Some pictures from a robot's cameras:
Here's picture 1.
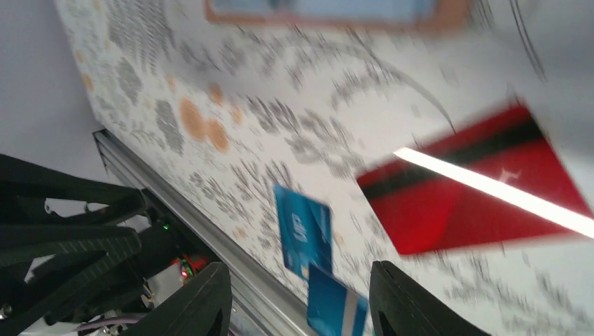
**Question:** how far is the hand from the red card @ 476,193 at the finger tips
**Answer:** 8.2cm

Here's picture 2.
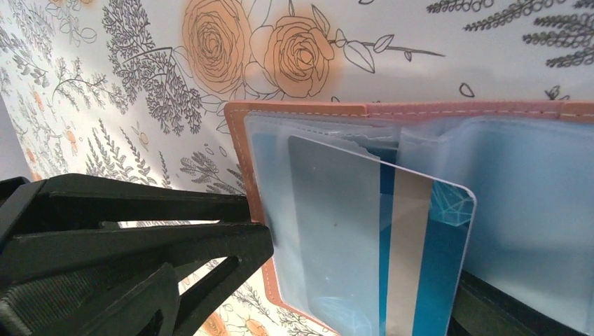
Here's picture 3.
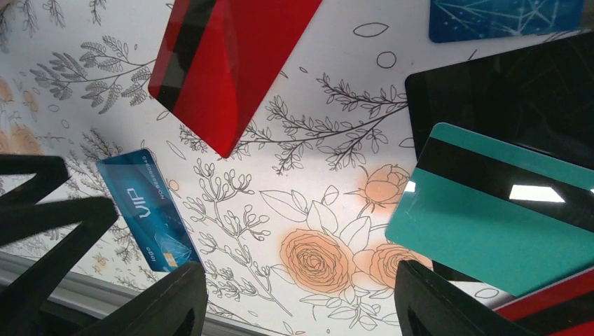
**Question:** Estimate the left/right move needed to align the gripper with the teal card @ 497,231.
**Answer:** 7.0cm right

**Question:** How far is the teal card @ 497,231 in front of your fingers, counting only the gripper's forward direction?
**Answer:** 1.9cm

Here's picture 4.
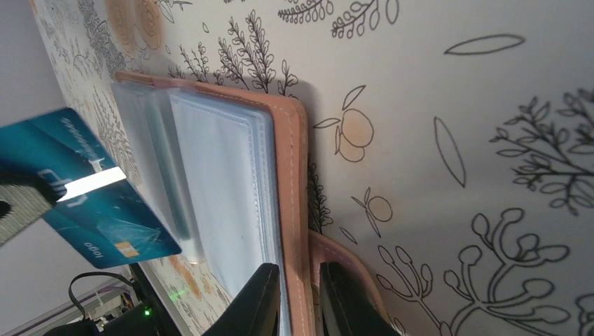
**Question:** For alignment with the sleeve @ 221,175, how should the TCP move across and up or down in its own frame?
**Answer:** 3.0cm left, 2.3cm up

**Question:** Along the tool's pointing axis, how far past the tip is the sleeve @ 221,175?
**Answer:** 2.5cm

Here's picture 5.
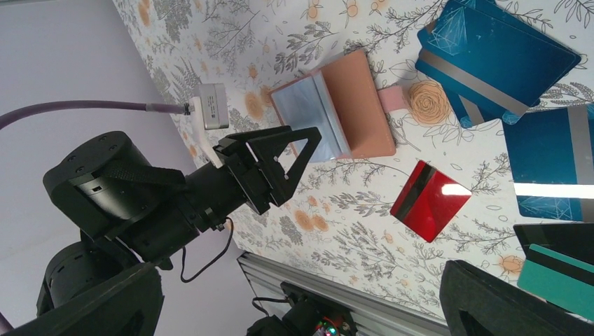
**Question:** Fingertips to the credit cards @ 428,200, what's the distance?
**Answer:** 23.8cm

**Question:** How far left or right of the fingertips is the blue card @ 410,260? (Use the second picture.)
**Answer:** 3.1cm right

